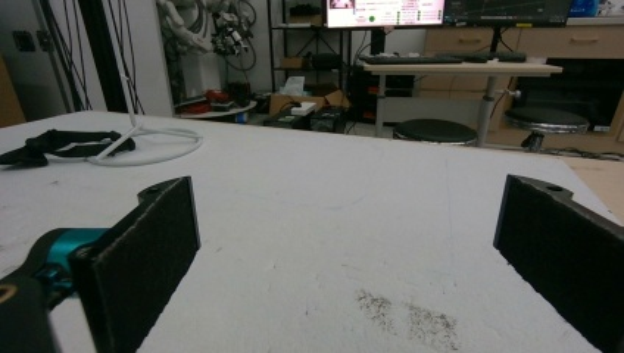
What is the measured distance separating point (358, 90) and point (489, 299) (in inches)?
113.46

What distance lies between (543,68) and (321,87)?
188.9cm

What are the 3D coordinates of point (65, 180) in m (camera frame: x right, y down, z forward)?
(-0.251, 0.004, 0.323)

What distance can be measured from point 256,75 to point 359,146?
10.714 ft

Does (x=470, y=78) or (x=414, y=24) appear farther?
(x=470, y=78)

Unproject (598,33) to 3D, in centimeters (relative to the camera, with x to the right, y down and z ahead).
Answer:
(175.7, -87.7, 195.2)

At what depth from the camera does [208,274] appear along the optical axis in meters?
0.194

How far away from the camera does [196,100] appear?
2.700 meters

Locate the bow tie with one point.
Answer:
[59,144]

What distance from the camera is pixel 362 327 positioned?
158 mm

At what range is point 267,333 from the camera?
0.155 metres

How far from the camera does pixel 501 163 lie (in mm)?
348

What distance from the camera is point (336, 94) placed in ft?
9.251

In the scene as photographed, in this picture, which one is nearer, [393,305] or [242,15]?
[393,305]

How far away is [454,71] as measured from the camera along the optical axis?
1.310 meters

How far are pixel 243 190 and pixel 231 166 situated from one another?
0.063 meters

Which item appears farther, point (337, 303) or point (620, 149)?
point (620, 149)

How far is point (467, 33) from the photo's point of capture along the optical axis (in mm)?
2203
